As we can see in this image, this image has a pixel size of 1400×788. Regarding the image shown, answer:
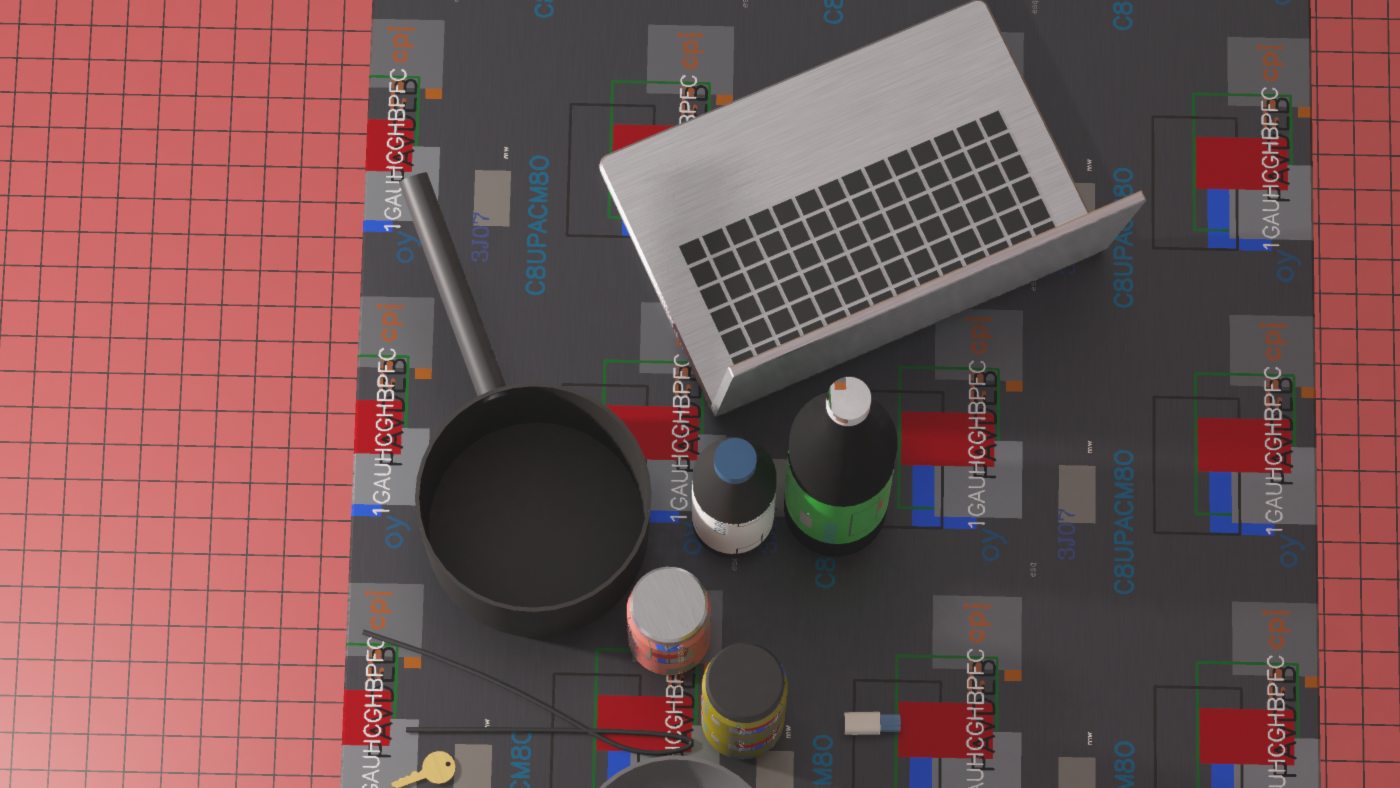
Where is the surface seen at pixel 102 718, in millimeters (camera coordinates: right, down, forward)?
(-544, 295, 4462)

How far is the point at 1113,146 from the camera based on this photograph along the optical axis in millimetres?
3691

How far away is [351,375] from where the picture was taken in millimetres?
4550

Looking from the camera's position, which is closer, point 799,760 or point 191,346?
point 799,760

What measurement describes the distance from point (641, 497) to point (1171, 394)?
0.402 metres

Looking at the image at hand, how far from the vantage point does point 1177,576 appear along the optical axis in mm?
3602

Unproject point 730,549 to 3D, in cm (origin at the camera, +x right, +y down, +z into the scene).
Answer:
(2.2, 11.3, 357.7)

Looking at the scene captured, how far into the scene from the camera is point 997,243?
12.000ft

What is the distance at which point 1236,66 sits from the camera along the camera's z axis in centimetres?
370.8

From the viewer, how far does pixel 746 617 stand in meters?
3.593

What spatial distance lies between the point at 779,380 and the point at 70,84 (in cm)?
126.9

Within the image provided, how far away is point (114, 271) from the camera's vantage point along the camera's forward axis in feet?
15.013

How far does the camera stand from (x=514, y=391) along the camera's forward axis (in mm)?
3548

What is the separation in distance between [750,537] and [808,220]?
0.856 ft

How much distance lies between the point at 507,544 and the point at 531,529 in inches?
0.82

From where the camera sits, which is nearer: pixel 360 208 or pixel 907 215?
pixel 907 215

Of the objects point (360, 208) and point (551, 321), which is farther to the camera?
point (360, 208)

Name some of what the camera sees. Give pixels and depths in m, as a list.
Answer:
- laptop (853, 206): 3.665 m
